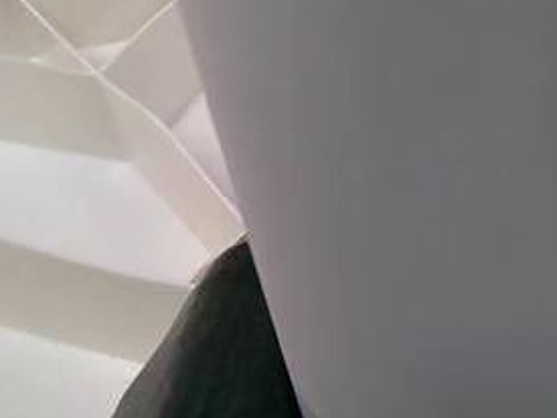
Operator: At what distance from the camera does the spot at pixel (418, 313) appear (millimetres)? Answer in JSON.
Robot: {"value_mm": 53}
Operator: is the camera less than 100mm away from the spot at pixel (211, 376)
Answer in JSON.
Robot: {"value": true}
Operator: Is the spot at pixel (31, 335) or is the spot at pixel (167, 360) the farther one from the camera? Answer in JSON.
Robot: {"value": "spot at pixel (31, 335)"}
Operator: what is distance of the spot at pixel (199, 343) to the camera
In millimetres, please. Answer in JSON.
Robot: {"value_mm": 64}
Operator: How far back from the lens is the spot at pixel (272, 311) (millimetres)? Answer in JSON.
Robot: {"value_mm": 63}
Operator: Please compute the straight-line distance between the spot at pixel (272, 311) and the spot at pixel (211, 376). In millimetres, please. Answer in JSON.
Robot: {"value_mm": 6}
Operator: What depth would a depth sensor at the camera report for the spot at pixel (298, 408) (millimetres)? Answer in JSON.
Robot: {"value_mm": 65}
